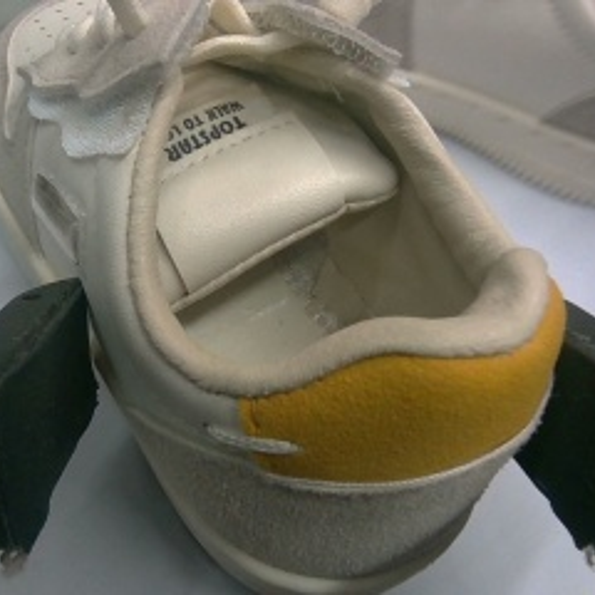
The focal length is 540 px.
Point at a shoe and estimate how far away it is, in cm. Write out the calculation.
Position in the image: (221, 177)
Opposite edges: (98, 369), (443, 154)
Size in pixels = √((443 − 98)² + (369 − 154)²) = 407 px
Actual size ≈ 6.6 cm
Depth = focal length × actual size ÷ size in pixels = 540 × 6.6 ÷ 407 = 8.8 cm
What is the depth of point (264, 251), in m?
0.09
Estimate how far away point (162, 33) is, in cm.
8.0
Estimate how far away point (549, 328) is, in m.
0.07
